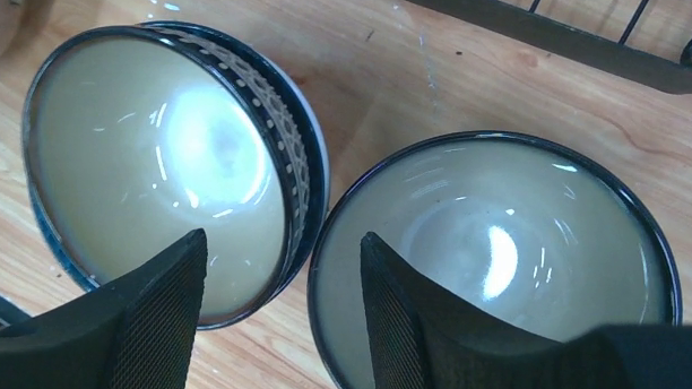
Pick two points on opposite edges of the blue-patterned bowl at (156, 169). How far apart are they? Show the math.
Physical size ≈ 11.8 cm
Opposite edges: (23, 118), (325, 217)
Size in the image = √((325 − 23)² + (217 − 118)²) = 318 px
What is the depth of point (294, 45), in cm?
24.1
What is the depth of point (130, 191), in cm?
20.9
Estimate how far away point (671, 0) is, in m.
0.20
